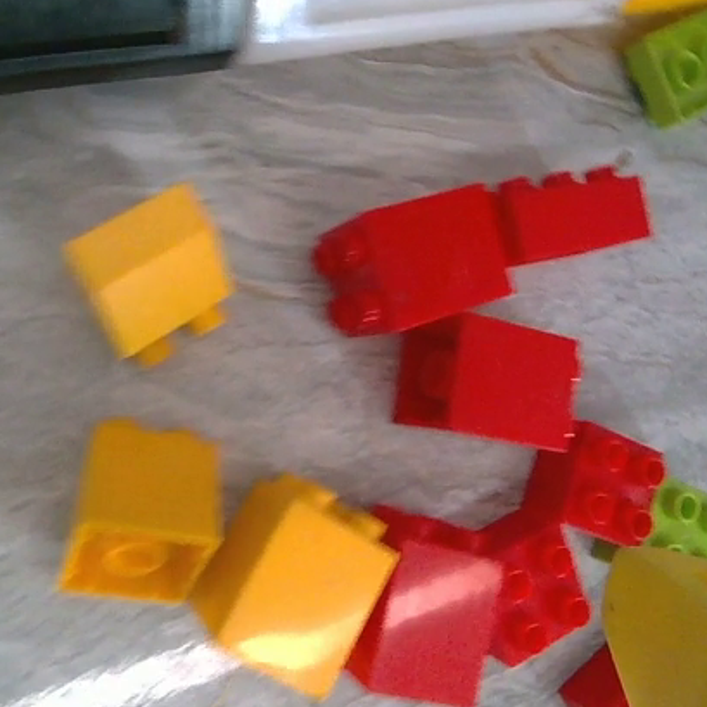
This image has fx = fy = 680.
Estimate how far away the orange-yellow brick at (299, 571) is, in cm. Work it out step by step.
True size ≈ 4.3 cm
Opposite edges: (248, 664), (338, 502)
Size in pixels = √((338 - 248)² + (664 - 502)²) = 185 px
Distance from the camera = focal length · true size / size in pixels = 680 · 4.3 / 185 = 15.8 cm
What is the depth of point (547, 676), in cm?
21.4
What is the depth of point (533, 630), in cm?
18.7
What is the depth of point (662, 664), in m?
0.079
